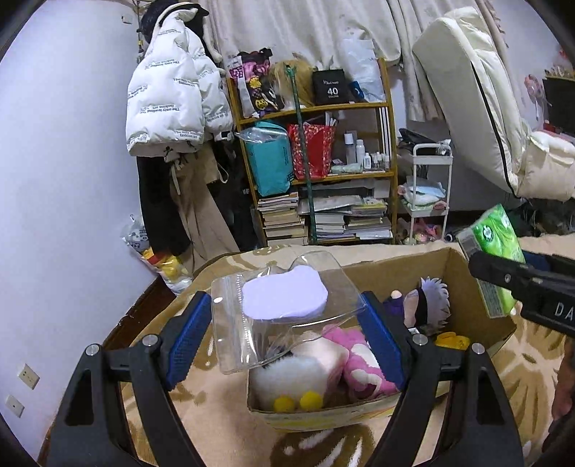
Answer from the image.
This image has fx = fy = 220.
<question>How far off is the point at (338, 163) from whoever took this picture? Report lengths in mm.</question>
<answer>1044mm</answer>
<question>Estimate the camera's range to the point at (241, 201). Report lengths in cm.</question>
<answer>110.3cm</answer>
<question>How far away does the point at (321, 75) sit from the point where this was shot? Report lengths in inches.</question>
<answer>30.5in</answer>
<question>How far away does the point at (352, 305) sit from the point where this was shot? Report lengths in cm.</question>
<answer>10.3cm</answer>
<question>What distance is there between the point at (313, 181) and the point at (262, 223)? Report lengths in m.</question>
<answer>0.324m</answer>
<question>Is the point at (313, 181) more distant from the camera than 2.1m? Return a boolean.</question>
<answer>False</answer>
